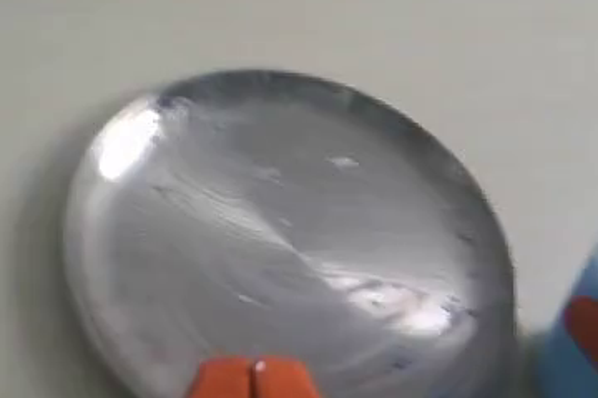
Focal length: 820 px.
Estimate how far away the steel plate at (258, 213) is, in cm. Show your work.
Actual size ≈ 25.3 cm
Opposite edges: (67, 207), (511, 310)
Size in pixels = √((511 - 67)² + (310 - 207)²) = 456 px
Distance = focal length · actual size / size in pixels = 820 · 25.3 / 456 = 45.5 cm
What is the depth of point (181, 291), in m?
0.429
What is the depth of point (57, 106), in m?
0.480
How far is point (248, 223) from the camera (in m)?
0.465
